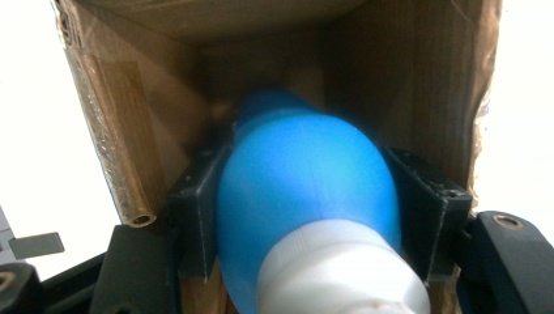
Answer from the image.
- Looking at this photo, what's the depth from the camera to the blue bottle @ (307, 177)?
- 2.8 in
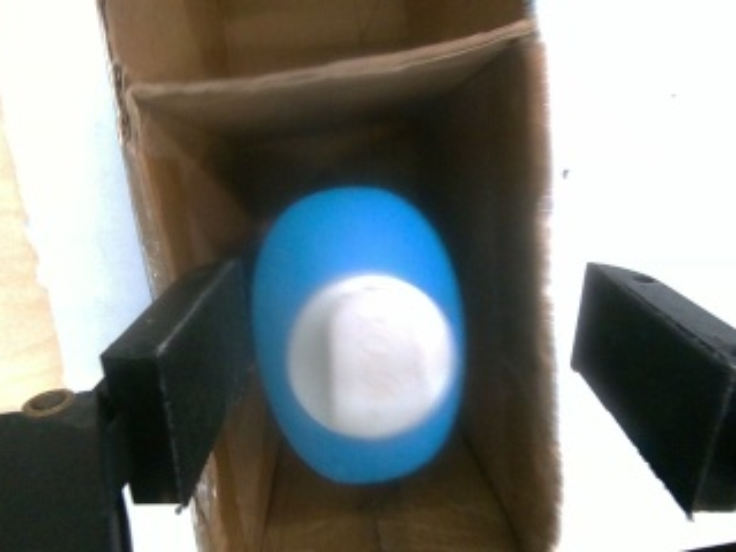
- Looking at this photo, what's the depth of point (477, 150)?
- 6.4 in
